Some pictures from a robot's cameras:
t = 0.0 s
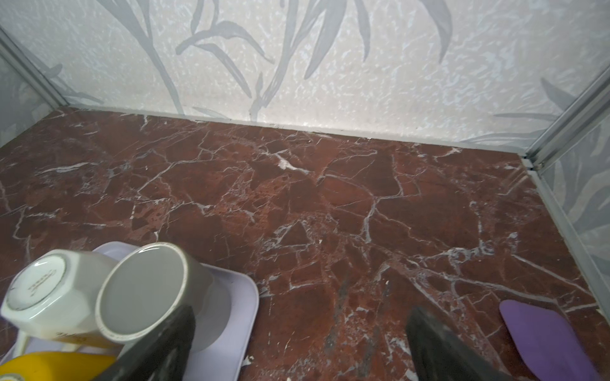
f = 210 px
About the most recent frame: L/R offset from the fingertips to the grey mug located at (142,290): Left: 13 centimeters.
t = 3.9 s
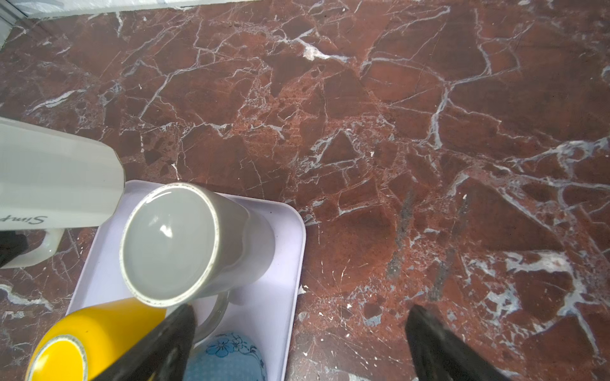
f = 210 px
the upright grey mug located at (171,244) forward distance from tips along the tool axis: 5 centimeters.
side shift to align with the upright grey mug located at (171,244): Left: 8 centimeters.
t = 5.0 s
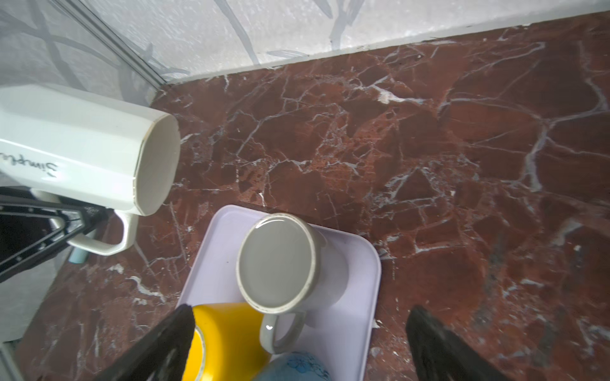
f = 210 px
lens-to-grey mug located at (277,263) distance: 18 centimeters.
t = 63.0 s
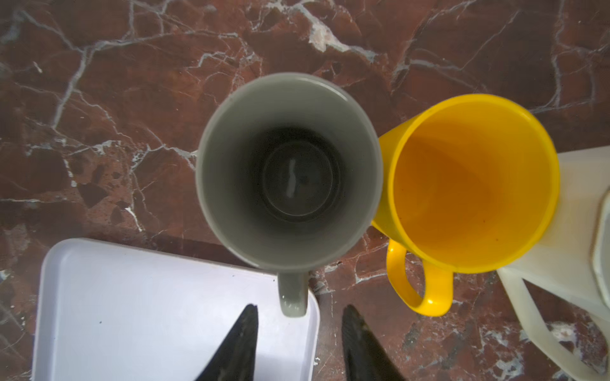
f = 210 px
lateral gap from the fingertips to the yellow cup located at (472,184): Right: 13 centimeters.
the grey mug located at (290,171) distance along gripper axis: 12 centimeters.
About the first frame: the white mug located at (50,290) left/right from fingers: Left: 21 centimeters.
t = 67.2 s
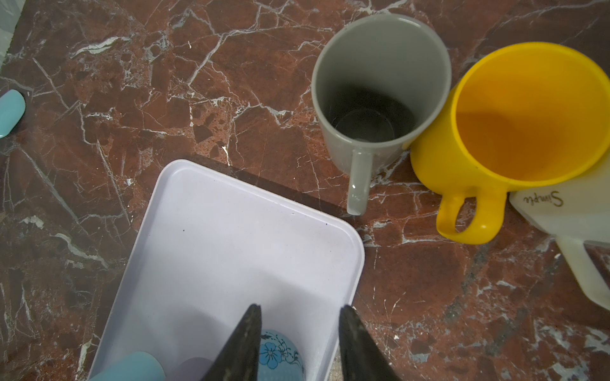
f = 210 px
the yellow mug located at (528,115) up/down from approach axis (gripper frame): Up: 6 centimeters.
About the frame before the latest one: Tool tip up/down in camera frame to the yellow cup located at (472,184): Up.
